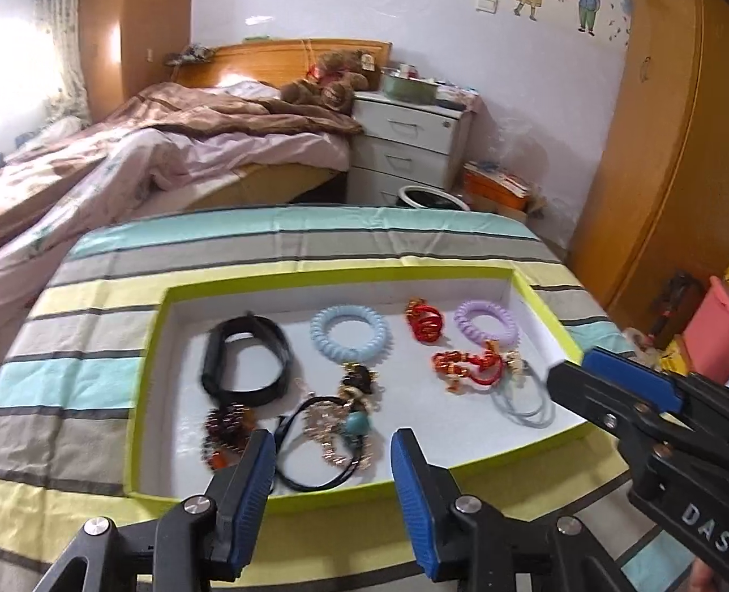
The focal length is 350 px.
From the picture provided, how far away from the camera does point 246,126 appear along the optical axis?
37.23 inches

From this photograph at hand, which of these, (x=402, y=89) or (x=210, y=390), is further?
(x=402, y=89)

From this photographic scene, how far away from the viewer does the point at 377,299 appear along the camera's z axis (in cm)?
26.3

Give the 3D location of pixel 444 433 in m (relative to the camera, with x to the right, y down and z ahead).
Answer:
(0.047, 0.077, 0.186)

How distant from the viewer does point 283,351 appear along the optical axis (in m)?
0.20

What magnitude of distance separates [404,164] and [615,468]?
1.22m

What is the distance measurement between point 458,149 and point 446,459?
1.31 metres

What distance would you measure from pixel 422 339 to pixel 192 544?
0.20 metres

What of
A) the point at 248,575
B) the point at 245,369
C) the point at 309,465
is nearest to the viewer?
the point at 248,575

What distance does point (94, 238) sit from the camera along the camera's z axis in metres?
0.32

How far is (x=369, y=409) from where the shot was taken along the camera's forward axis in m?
0.19

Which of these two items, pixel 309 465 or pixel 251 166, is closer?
pixel 309 465

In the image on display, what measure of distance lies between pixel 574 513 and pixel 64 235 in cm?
73.3

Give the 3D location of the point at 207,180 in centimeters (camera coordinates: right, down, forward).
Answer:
(-38.5, -30.4, 78.2)

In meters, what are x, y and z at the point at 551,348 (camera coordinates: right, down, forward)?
(0.145, 0.035, 0.239)

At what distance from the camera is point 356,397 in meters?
0.18

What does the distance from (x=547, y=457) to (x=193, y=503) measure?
20.1 centimetres

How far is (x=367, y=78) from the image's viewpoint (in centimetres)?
128.7

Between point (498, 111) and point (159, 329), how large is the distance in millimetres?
1629

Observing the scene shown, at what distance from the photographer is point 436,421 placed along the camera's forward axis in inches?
7.54

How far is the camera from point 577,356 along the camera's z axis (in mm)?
214

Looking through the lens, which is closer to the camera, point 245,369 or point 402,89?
point 245,369

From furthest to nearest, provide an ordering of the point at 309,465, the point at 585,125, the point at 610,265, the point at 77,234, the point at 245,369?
the point at 585,125 → the point at 610,265 → the point at 77,234 → the point at 245,369 → the point at 309,465
